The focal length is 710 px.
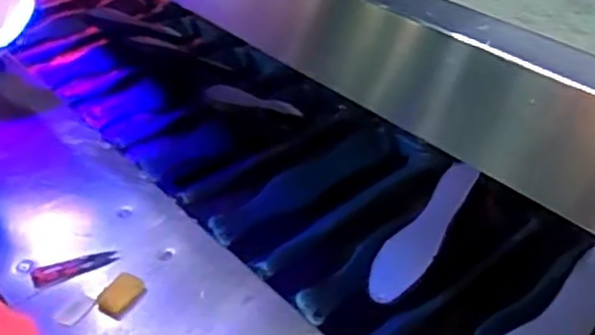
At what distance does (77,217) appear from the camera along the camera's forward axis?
100.3 cm

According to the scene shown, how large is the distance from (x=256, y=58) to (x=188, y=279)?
2.095 ft

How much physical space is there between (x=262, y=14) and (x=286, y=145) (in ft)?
1.842

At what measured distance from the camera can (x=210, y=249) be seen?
3.010 feet

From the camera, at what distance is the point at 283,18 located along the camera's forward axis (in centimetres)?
59.0

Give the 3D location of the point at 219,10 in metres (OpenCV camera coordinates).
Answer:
(-0.073, -0.147, 0.655)

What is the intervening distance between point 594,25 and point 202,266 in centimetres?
57.3

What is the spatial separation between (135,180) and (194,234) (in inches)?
6.28

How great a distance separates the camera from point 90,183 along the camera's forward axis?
105.2 centimetres

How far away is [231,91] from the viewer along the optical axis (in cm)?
114.1

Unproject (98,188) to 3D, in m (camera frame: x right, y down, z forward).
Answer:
(-0.287, 0.028, 1.040)

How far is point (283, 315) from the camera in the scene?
0.822m

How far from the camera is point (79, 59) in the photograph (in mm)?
1470

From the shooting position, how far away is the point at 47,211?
1012 mm

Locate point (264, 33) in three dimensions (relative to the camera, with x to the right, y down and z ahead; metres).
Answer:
(-0.029, -0.118, 0.615)

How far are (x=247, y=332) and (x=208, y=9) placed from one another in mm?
363

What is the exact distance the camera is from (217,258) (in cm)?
90.5
